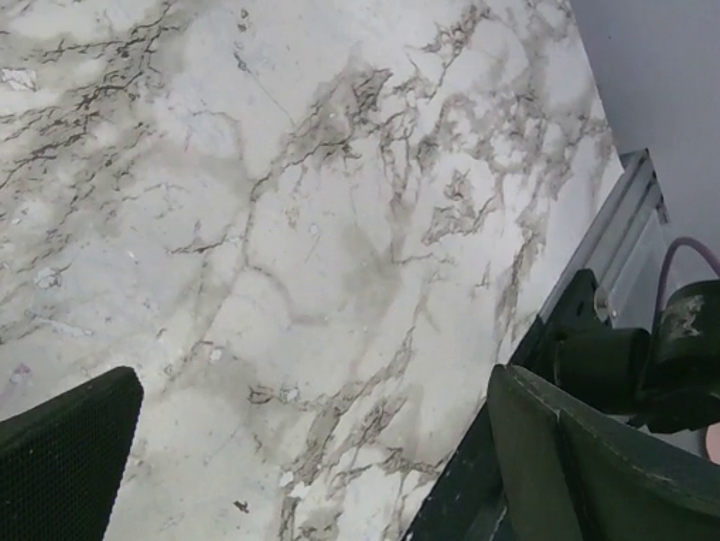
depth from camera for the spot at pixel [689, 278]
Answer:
approx. 69.9 cm
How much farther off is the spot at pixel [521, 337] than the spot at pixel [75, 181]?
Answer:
approx. 22.2 cm
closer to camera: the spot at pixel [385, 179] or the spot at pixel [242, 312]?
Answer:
the spot at pixel [242, 312]
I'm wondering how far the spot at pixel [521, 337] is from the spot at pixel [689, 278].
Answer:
approx. 36.7 cm
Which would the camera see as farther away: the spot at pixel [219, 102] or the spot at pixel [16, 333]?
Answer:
the spot at pixel [219, 102]
